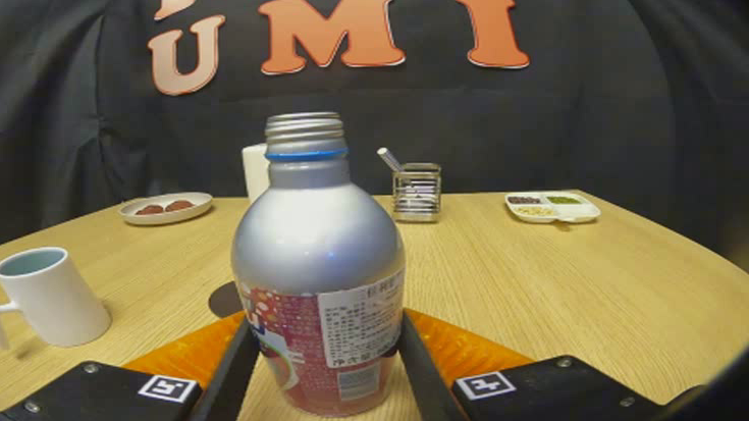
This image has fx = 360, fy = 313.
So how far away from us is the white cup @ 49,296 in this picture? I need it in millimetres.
154

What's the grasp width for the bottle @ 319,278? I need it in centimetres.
5.3

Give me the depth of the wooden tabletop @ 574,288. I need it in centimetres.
21.6

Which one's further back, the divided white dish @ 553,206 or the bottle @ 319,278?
divided white dish

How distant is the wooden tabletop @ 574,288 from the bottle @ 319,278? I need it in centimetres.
22.6

